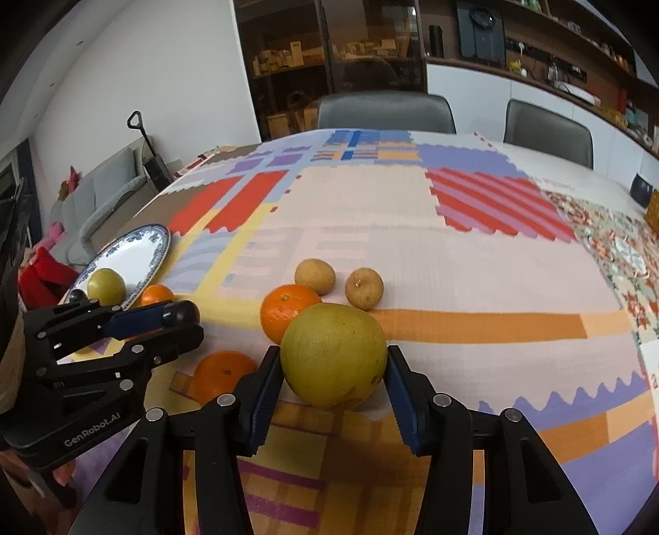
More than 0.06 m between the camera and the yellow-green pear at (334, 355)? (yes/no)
yes

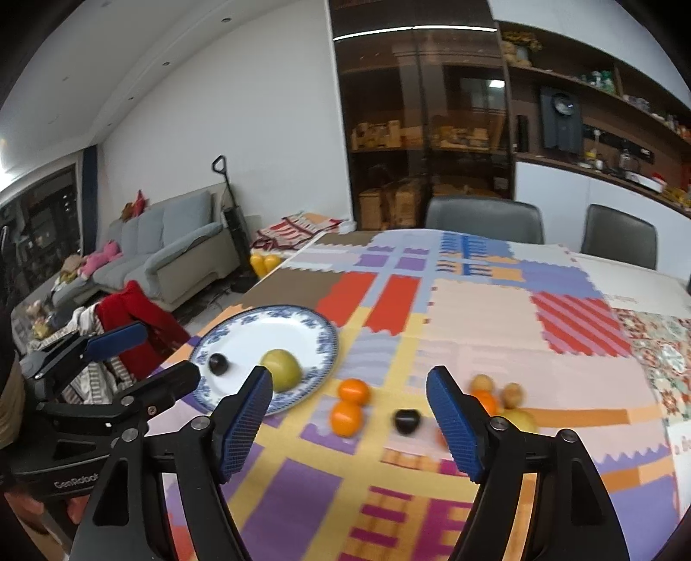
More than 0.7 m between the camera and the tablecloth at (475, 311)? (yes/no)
no

